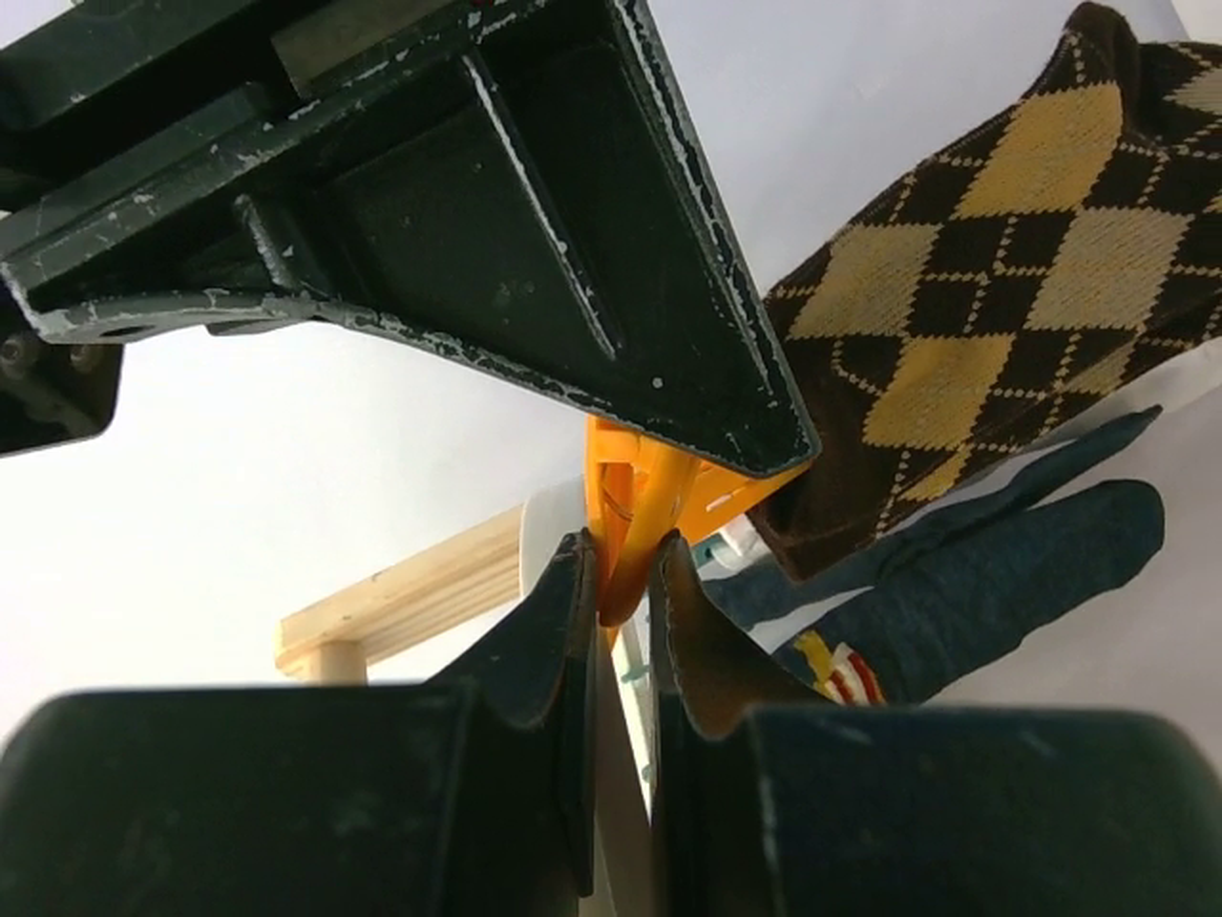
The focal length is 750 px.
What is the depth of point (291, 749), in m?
0.033
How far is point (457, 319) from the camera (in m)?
0.115
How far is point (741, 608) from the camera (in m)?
0.384
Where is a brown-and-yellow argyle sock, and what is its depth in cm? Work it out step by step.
Location: (957, 325)
Opposite edges: (892, 184), (1093, 404)
Span in the image = √((1093 − 892)² + (404 − 184)²) = 298 px
Real span ≈ 8.3 cm
Distance = focal length × real span ÷ span in the image = 750 × 8.3 ÷ 298 = 20.9 cm
